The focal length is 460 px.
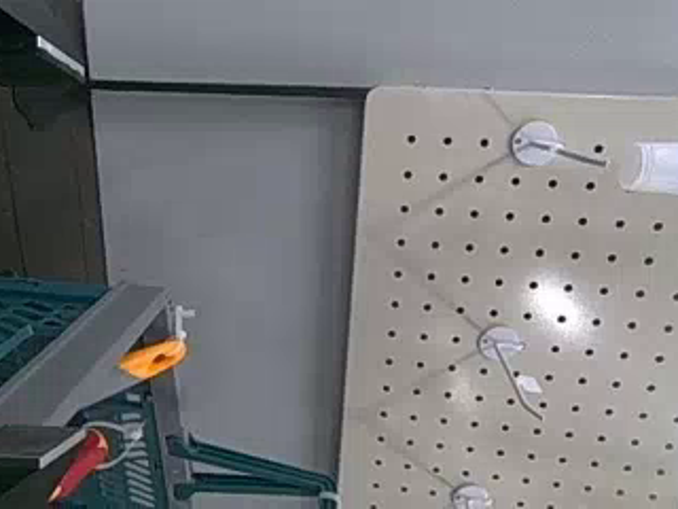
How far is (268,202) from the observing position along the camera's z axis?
0.433m

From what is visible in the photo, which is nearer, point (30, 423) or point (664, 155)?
point (30, 423)

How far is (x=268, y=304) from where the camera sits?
46.1cm

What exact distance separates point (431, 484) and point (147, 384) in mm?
316

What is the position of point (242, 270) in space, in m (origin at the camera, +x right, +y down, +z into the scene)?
(-0.097, 0.016, 0.453)

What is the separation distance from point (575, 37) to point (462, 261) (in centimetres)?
20.0

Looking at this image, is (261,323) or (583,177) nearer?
(583,177)

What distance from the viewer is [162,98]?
41.7 cm

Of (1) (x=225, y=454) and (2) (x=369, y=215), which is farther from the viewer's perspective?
(2) (x=369, y=215)

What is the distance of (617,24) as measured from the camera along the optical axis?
1.235ft

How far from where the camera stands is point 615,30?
1.239 feet

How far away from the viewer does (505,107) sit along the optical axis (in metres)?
0.368

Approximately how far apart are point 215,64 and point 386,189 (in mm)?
186

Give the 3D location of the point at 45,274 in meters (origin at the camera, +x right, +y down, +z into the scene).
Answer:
(-0.261, 0.018, 0.390)

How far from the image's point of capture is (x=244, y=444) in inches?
20.10

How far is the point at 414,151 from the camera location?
1.253 ft

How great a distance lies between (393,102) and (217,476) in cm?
32.0

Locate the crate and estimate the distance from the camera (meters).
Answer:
(7, 340), 0.223 meters
